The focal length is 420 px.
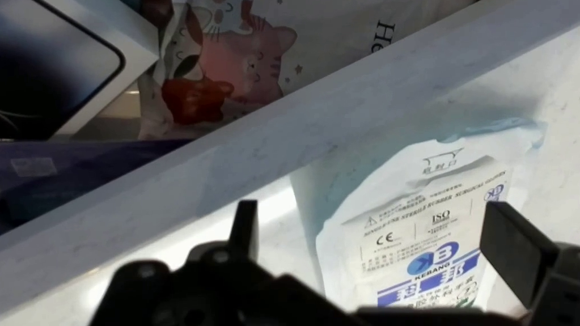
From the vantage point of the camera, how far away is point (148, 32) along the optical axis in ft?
0.79

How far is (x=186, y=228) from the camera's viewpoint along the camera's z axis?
17.2 centimetres

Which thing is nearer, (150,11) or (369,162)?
(369,162)

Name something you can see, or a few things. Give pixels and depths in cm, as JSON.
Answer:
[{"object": "phone box", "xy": [26, 49], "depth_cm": 21.5}, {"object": "packet", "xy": [423, 231], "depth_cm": 22.3}]

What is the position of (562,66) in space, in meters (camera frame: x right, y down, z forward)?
(0.136, -0.048, 0.208)

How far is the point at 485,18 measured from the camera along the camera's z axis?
0.21 metres

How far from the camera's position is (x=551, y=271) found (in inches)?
4.04

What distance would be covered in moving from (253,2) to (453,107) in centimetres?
13.3

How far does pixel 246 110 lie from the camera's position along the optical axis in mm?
277

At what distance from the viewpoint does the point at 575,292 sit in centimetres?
9.2

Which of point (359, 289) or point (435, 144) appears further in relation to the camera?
point (359, 289)

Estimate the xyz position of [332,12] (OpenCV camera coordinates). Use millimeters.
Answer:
(27, -96, 268)

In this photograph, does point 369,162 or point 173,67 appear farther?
point 173,67

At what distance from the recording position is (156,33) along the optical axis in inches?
9.78

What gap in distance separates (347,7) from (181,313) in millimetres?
221

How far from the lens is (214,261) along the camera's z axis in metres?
0.11

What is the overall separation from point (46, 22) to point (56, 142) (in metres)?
0.08

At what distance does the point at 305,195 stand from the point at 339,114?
0.04 meters
